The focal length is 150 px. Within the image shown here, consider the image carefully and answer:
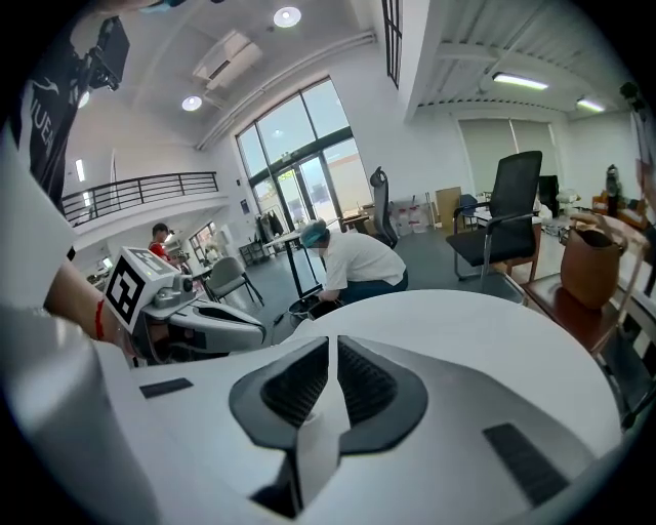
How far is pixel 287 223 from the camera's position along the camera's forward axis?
15.391 ft

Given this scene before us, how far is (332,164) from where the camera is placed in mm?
3710

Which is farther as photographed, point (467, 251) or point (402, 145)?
point (402, 145)

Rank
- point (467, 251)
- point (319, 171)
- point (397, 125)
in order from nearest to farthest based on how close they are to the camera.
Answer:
point (467, 251) < point (397, 125) < point (319, 171)

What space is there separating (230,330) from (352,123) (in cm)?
438.8

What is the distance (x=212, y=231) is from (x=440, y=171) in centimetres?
767.0

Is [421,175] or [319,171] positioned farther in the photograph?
[319,171]

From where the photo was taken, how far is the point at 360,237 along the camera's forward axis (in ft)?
3.35

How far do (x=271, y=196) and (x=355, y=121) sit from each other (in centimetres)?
321.3

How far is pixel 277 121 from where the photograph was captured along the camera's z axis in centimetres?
353.3

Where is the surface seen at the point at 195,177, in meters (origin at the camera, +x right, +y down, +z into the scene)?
(-4.668, -2.862, 3.947)

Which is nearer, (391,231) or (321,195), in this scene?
(391,231)

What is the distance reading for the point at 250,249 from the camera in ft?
16.31

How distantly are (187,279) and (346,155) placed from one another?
14.304 ft

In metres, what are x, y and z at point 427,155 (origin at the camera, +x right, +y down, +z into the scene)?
(2.147, -2.323, 2.688)

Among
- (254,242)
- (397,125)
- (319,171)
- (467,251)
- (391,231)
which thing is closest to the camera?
(467,251)

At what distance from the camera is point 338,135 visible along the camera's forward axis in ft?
10.81

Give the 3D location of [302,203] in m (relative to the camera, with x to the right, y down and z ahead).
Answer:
(-0.812, -1.685, 4.367)

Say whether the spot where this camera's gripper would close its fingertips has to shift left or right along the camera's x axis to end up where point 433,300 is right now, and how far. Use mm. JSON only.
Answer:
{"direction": "right", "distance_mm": 199}

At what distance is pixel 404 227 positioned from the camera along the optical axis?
2.97 m

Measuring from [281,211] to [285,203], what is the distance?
0.940ft

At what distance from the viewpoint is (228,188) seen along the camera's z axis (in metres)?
4.56

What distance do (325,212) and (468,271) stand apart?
3700 millimetres

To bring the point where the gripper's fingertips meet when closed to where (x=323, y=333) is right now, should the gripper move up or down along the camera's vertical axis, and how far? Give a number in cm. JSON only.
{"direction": "down", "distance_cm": 8.2}

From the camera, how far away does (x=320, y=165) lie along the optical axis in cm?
381.8

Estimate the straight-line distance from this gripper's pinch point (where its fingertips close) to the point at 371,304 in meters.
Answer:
0.22

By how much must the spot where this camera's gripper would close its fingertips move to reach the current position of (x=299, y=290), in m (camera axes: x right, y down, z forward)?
(-0.362, 0.309, 1.717)
